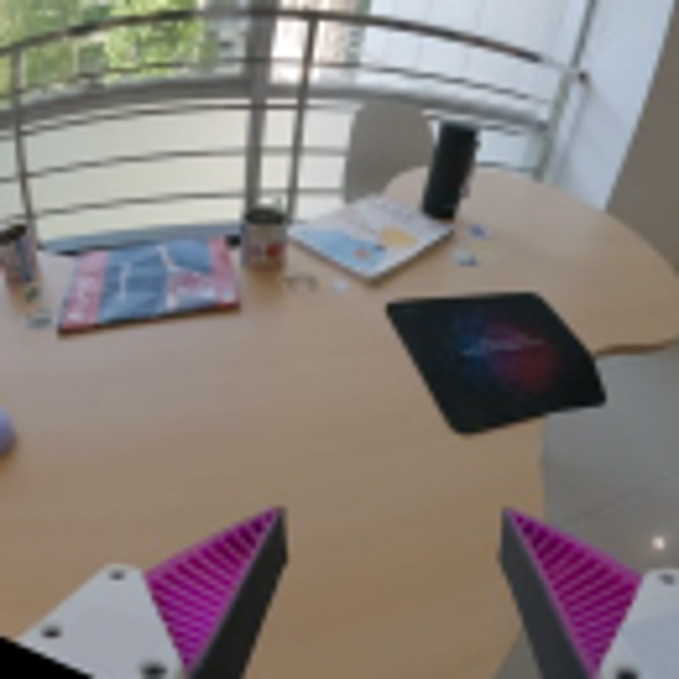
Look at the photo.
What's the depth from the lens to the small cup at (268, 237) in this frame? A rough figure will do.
About 0.67 meters

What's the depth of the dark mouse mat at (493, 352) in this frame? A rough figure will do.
About 0.62 meters

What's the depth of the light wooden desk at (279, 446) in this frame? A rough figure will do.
About 0.47 meters

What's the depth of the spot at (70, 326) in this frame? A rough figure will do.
About 0.56 meters

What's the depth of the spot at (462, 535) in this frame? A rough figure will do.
About 0.41 meters

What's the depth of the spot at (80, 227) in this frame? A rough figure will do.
About 1.90 meters

